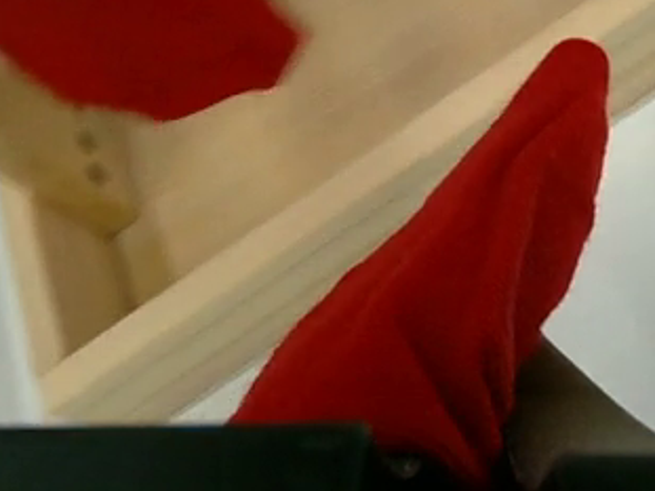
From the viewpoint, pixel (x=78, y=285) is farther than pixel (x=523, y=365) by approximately 9.9 inches.
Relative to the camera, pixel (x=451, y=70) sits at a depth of 13.2 inches.
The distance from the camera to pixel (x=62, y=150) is 14.4 inches.
